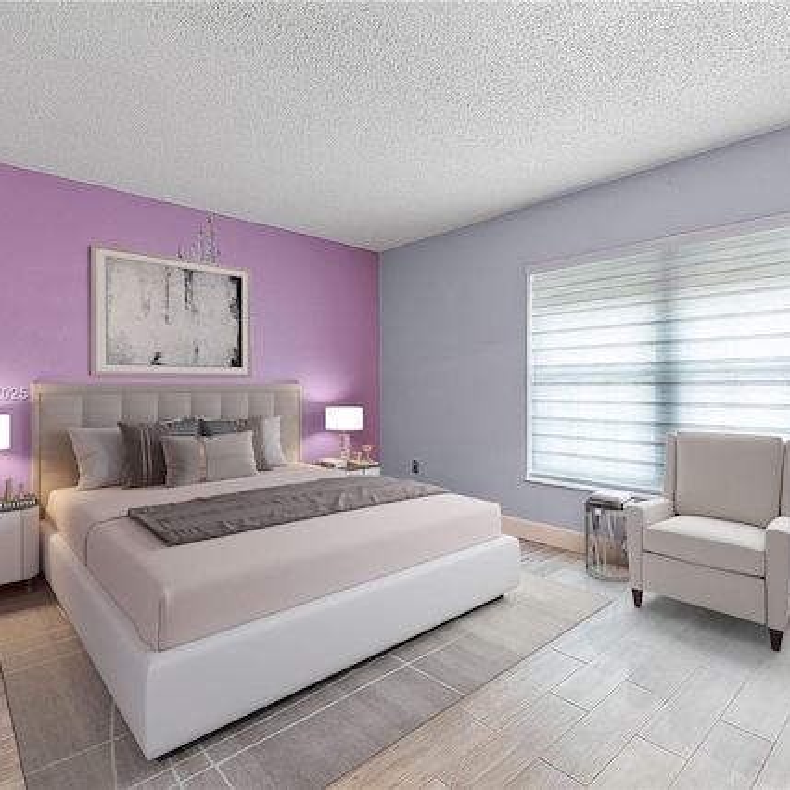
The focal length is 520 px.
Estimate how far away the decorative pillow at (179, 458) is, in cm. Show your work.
Edge pixels: (182, 435), (182, 486)
True size ≈ 33.5 cm
Apparent size = 486 - 435 = 51 px
Distance = focal length × true size / apparent size = 520 × 33.5 / 51 = 341.6 cm
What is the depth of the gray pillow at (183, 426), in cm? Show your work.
Edge pixels: (160, 426), (200, 426)
True size ≈ 28.6 cm
Apparent size = 200 - 160 = 40 px
Distance = focal length × true size / apparent size = 520 × 28.6 / 40 = 371.8 cm
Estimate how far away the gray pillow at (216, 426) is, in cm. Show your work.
Edge pixels: (199, 427), (239, 427)
True size ≈ 30.2 cm
Apparent size = 239 - 199 = 40 px
Distance = focal length × true size / apparent size = 520 × 30.2 / 40 = 392.6 cm
